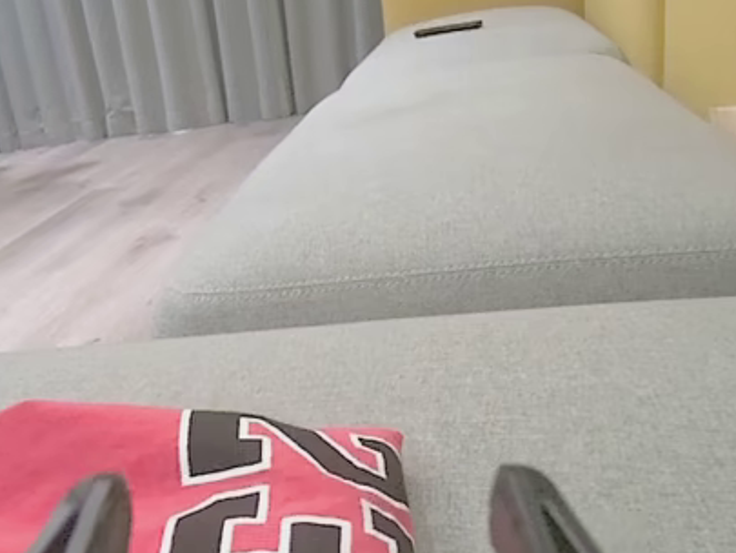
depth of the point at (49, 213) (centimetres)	271
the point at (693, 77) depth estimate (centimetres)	138
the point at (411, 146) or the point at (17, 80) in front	point at (411, 146)
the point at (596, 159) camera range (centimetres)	85
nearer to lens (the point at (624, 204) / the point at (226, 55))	point at (624, 204)
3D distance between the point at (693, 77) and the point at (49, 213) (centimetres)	196
